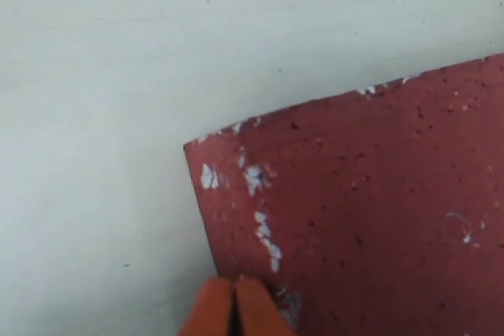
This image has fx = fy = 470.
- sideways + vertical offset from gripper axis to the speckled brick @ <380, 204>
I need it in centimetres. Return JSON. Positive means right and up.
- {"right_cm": 3.6, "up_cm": 2.7}
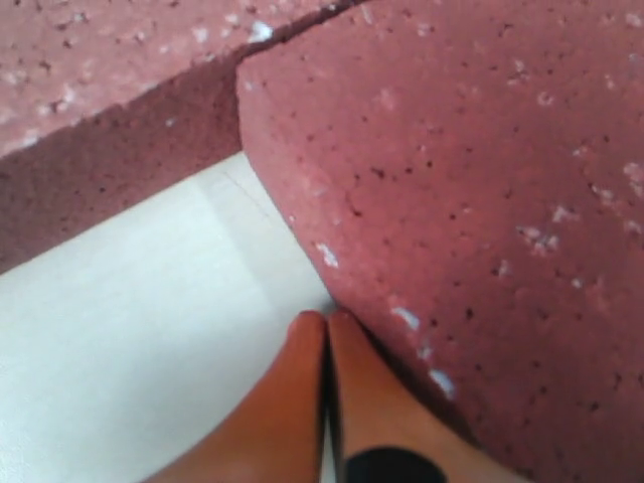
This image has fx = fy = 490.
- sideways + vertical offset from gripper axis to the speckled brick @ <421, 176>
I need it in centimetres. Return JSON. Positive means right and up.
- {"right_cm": 1.7, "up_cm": 4.6}
